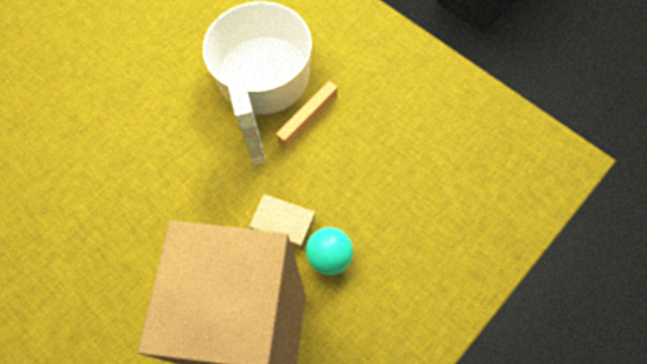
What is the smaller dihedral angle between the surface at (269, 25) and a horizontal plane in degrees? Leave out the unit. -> 85
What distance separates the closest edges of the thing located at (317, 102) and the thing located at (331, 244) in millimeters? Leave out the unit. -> 134
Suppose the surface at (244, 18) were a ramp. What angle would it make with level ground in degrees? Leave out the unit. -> 85
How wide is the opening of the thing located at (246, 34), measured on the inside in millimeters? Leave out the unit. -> 140
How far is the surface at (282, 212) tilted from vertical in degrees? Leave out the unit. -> 90
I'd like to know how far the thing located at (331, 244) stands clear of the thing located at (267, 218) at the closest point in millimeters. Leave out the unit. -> 7
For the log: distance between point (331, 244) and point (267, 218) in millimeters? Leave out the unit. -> 96
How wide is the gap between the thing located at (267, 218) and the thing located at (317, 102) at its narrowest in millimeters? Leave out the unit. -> 79
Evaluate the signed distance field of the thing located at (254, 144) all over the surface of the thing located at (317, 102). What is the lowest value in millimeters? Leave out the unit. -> 22
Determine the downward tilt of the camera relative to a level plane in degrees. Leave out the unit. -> 67
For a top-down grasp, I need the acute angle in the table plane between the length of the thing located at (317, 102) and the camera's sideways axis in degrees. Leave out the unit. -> 49
